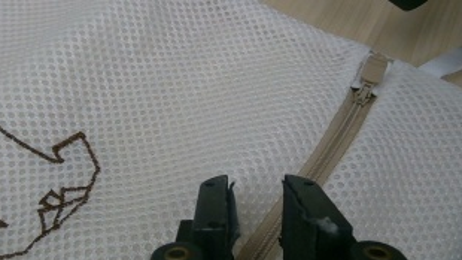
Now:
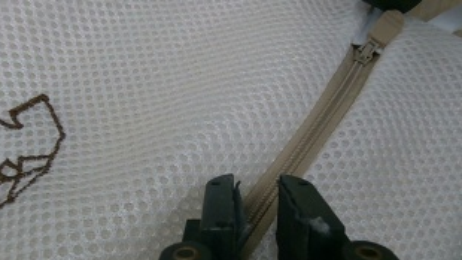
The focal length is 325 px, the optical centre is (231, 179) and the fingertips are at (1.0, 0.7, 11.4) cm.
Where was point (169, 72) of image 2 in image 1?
[189, 112]
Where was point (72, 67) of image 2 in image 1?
[105, 108]
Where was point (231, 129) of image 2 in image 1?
[246, 165]
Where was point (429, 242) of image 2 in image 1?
out of view
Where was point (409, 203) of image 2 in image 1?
[403, 230]
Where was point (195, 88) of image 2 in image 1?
[214, 128]
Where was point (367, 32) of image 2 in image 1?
[360, 75]
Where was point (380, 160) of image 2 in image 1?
[379, 191]
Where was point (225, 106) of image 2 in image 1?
[240, 145]
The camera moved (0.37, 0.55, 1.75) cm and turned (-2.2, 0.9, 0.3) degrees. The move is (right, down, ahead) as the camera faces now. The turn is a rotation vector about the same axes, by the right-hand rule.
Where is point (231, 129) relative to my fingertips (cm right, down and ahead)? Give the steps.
In image 1: (246, 165)
Lens distortion: small
Corrected for the turn = (246, 165) rotated by (2.2, -0.9, -0.3) degrees = (241, 152)
Shift in y = 152 − 129 = 23 px
Pixels from centre = 152 − 179 = -27 px
Depth = (focal length × move down − pixels from centre × move ahead) / shift = (325 × 0.55 − (-27) × 1.75) / 23 = (178.75 − (-47.25)) / 23 = 226 / 23 = 9.8 cm
Right of the camera = (x − centre x) × depth / focal length = (231 − 231) × 9.8 / 325 = 0.0 cm
Down from the camera = (y − centre y) × depth / focal length = (129 − 179) × 9.8 / 325 = -1.5 cm
Offset = (right, down, depth) − fingertips = (0.0, -1.5, 9.8) − (1.0, 0.7, 11.4) = (-1.0, -2.2, -1.6) cm
Between the fingers? no
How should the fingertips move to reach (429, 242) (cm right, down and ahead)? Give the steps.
In image 1: out of view, so can't triangulate
Estimated depth ≈ 10.0 cm
Right of the camera = (x − centre x) × depth / focal length = (429 − 231) × 10.0 / 325 = 6.1 cm
Down from the camera = (y − centre y) × depth / focal length = (242 − 179) × 10.0 / 325 = 1.9 cm
Offset = (right, down, depth) − fingertips = (6.1, 1.9, 10.0) − (1.0, 0.7, 11.4) = (5.1, 1.2, -1.4) cm
Between the fingers? no
